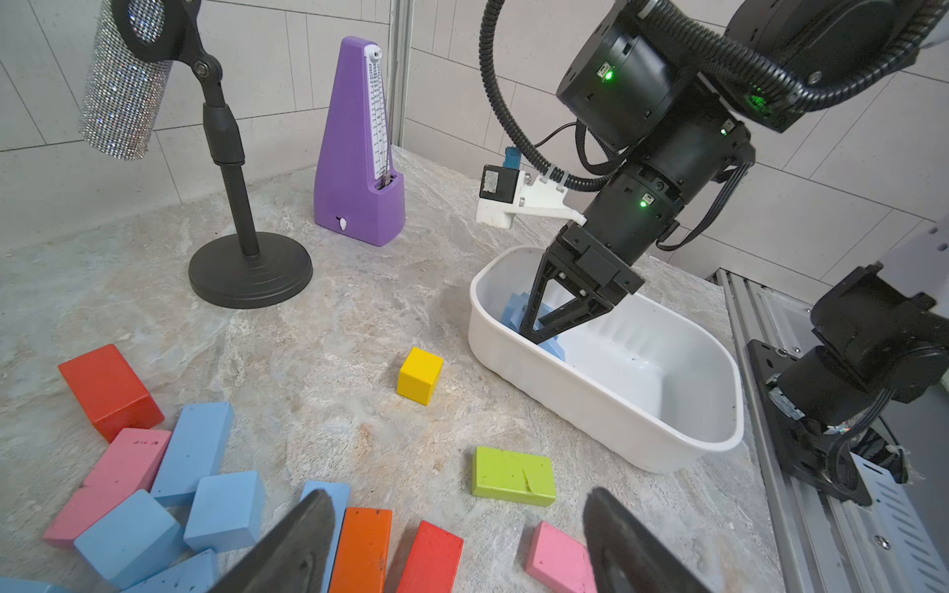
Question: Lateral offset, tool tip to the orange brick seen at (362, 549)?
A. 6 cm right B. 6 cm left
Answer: B. 6 cm left

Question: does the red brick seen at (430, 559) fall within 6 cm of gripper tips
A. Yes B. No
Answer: B. No

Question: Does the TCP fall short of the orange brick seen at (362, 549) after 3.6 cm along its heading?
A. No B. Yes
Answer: B. Yes

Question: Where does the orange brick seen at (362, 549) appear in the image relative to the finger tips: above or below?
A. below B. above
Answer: A. below

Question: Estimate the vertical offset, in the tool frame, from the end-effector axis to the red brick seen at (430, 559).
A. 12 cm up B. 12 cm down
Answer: B. 12 cm down

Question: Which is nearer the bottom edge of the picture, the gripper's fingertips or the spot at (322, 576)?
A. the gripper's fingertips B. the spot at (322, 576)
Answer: B. the spot at (322, 576)

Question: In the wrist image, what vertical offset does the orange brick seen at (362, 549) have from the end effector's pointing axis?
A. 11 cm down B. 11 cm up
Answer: A. 11 cm down

